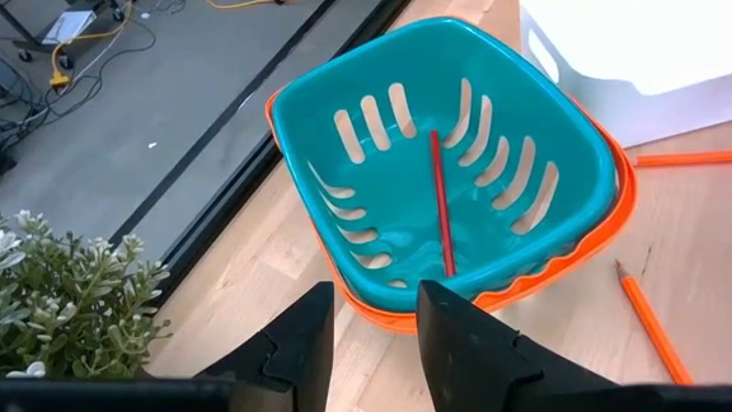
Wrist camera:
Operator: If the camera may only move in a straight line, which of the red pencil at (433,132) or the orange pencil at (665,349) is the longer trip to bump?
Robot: the red pencil
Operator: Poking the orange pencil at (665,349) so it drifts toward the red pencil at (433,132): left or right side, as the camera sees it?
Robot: right
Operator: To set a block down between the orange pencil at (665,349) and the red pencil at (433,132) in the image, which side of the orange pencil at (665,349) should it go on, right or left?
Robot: left
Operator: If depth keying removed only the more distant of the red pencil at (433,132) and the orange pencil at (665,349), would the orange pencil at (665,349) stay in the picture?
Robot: yes
